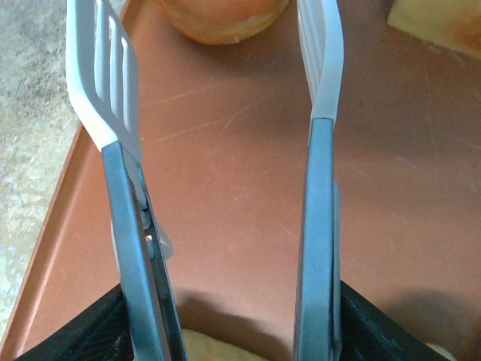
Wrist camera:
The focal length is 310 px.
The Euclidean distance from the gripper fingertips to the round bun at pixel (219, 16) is 148 mm.
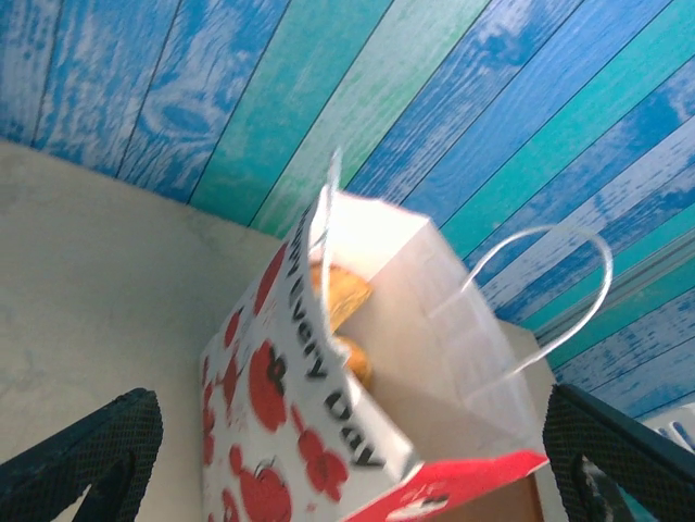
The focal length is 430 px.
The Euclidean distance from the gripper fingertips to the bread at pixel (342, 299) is 273 mm.
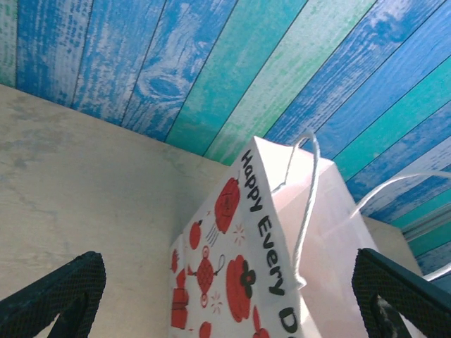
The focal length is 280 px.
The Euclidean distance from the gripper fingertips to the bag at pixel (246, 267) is 154 mm.
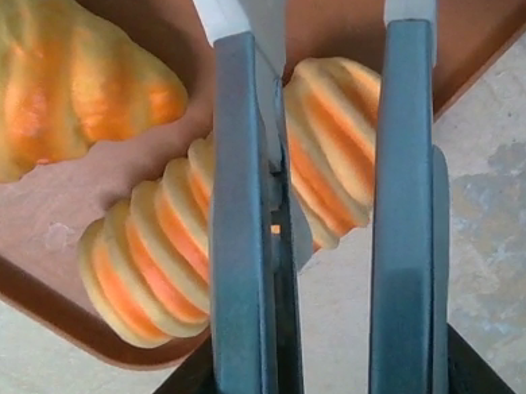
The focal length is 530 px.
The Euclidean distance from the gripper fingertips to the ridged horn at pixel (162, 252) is 113 mm.
